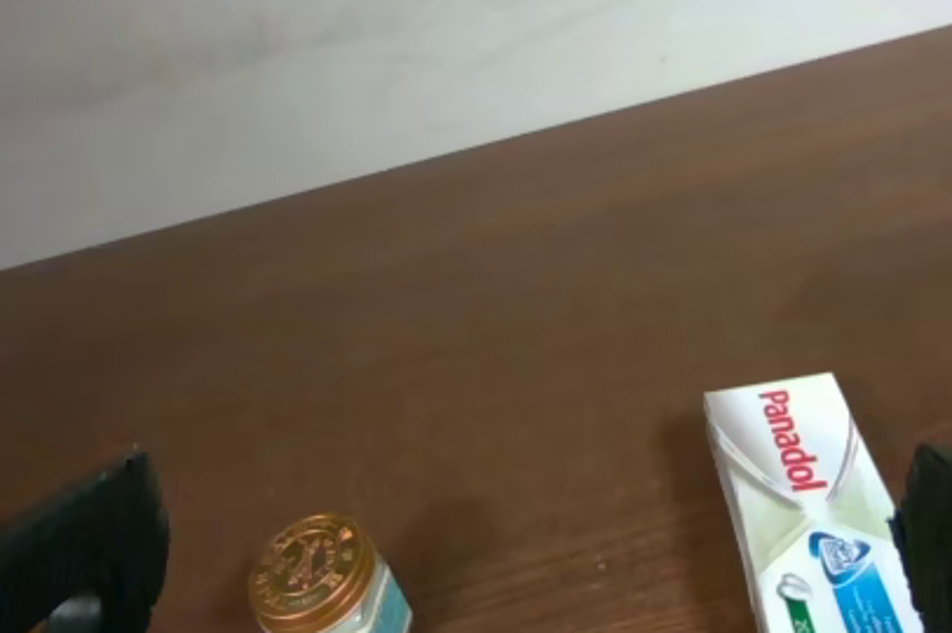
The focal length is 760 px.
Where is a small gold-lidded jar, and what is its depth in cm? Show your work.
Position in the image: (327, 582)
Edge pixels: (249, 576), (392, 576)
Apparent size = 392 − 249 = 143 px
Real size ≈ 4.5 cm
Depth = focal length × real size ÷ apparent size = 760 × 4.5 ÷ 143 = 23.9 cm
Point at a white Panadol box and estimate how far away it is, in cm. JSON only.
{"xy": [805, 514], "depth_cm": 24.3}
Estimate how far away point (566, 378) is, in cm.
37.0
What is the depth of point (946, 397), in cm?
30.6
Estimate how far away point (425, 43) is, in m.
0.598
